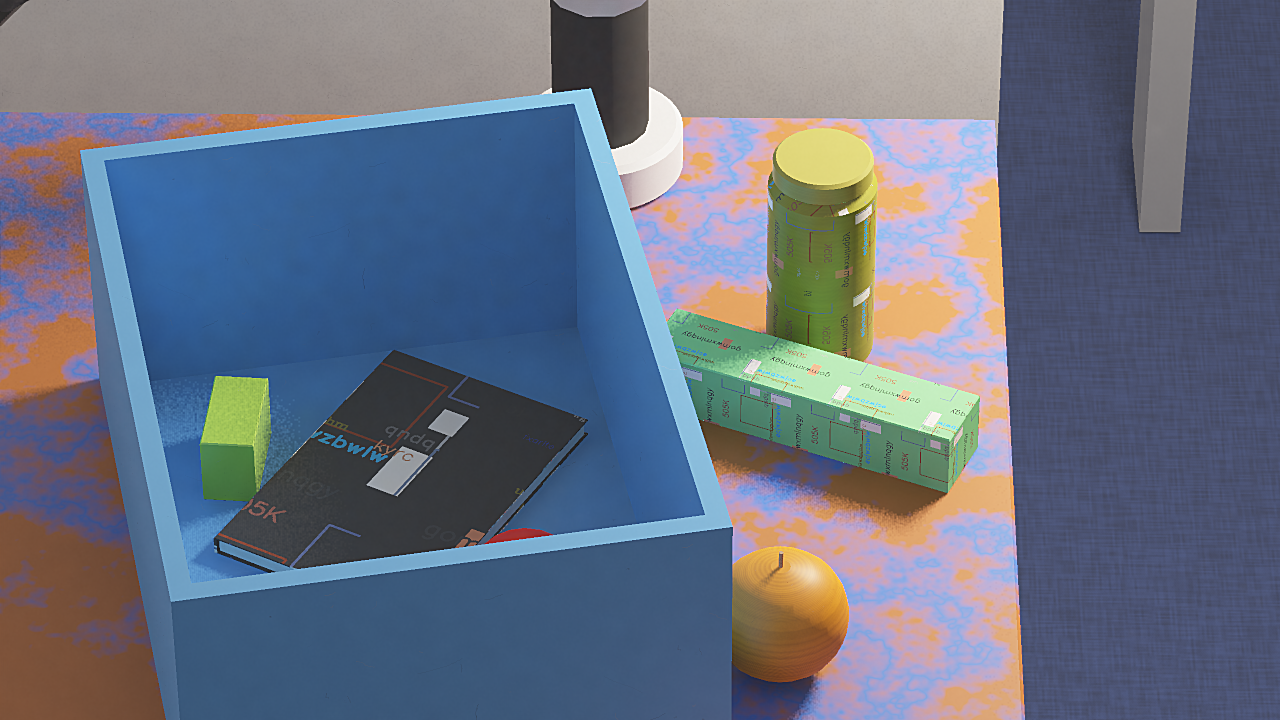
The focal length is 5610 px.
How far away from the viewer does the box @ [235, 438] sit? Tell me briefly. -> Around 3.23 meters.
Next, the distance between the book @ [403, 471] and the jar @ [822, 242]. Tell me briefly. -> Approximately 0.28 meters.
Guess how far the book @ [403, 471] is from the lens. Tell me briefly. -> Estimated at 3.25 meters.
At what distance from the camera does the spot at pixel [229, 465] appear? Tell me briefly. -> 3.23 meters.
What's the 3D distance the spot at pixel [336, 387] to the box @ [235, 438]? Tell me briefly. -> Somewhere around 0.12 meters.
How far into the scene is the jar @ [822, 242], counting from the camera? Tell me briefly. -> Depth: 3.27 meters.
Could you estimate how far the spot at pixel [336, 387] is from the camera? Answer in a sentence. -> I'd estimate 3.33 meters.
